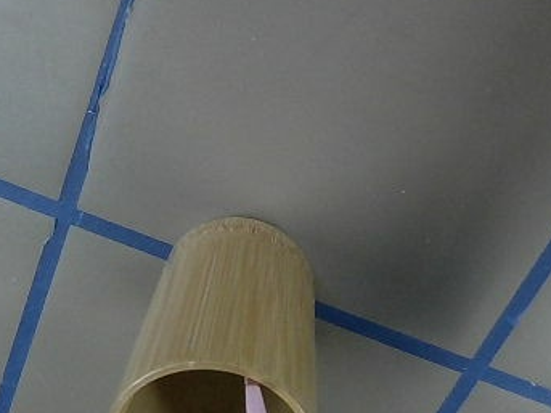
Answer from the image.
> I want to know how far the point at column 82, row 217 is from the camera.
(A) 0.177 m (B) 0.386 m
(B) 0.386 m
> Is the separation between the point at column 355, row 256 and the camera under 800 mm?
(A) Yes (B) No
(A) Yes
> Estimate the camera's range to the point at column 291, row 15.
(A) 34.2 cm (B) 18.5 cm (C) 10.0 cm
(A) 34.2 cm
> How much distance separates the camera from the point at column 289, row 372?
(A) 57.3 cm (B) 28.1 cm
(B) 28.1 cm
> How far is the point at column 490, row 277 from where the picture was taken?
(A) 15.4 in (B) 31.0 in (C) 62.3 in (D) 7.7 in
(A) 15.4 in
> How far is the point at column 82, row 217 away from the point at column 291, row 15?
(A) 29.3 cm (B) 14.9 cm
(B) 14.9 cm
